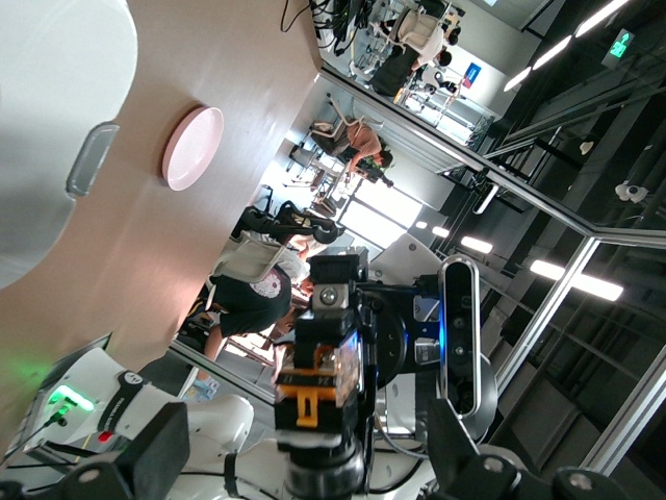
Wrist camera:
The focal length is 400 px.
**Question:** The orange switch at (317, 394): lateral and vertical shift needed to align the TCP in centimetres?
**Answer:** right 0.3 cm / up 0.3 cm

